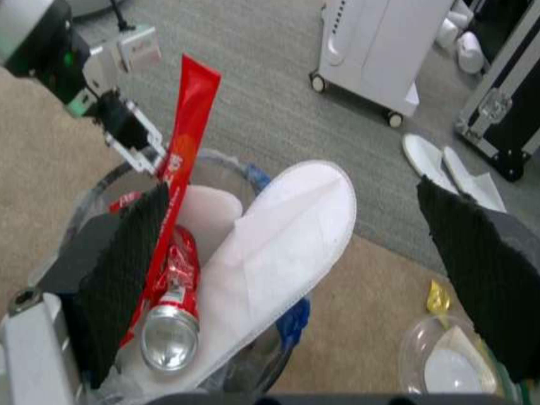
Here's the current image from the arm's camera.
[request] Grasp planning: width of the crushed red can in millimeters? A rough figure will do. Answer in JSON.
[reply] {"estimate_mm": 43}
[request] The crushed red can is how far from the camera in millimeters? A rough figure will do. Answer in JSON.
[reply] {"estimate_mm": 281}
